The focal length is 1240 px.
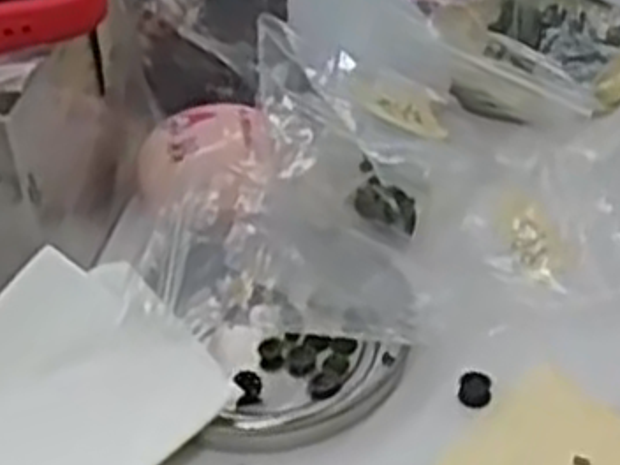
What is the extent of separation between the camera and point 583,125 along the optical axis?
0.395 metres

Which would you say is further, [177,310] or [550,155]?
[550,155]

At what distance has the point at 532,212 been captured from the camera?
1.225 feet

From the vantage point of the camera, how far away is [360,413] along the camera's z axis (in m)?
0.324

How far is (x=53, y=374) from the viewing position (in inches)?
12.79

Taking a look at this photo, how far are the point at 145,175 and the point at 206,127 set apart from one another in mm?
24

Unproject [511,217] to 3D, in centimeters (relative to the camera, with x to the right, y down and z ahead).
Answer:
(6.1, -0.5, 37.5)

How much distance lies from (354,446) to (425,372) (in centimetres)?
2.8

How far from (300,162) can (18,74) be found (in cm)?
7.3

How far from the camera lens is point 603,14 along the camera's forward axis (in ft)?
1.471

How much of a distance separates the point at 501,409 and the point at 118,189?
0.141 metres

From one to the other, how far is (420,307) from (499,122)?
89 mm

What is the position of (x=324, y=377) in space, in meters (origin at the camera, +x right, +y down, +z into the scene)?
(0.004, 0.039, 0.332)

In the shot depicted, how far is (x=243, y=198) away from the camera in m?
0.347

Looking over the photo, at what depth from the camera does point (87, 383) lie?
1.059 feet

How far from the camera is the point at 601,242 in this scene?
35.2cm

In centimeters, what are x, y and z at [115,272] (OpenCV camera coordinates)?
(-5.0, 1.0, 33.4)

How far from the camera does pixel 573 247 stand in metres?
0.355

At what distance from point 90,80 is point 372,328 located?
10.6cm
